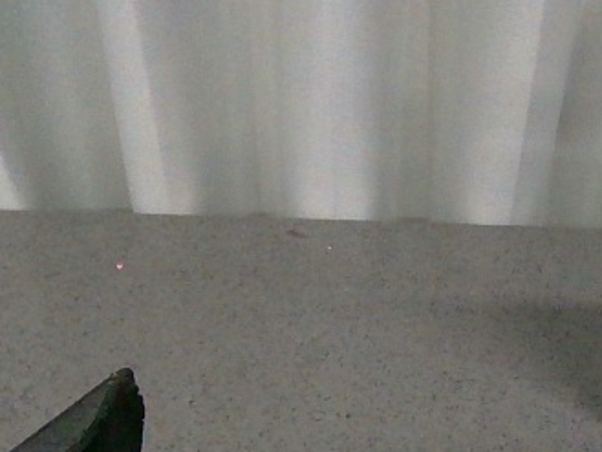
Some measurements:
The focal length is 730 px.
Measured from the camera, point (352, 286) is 55.1 centimeters away.
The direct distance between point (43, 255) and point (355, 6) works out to 31.2 centimeters.
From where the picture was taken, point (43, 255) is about 60.0 centimeters away.
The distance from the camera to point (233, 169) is 65.1 centimeters.
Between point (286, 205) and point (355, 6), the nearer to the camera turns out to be point (355, 6).
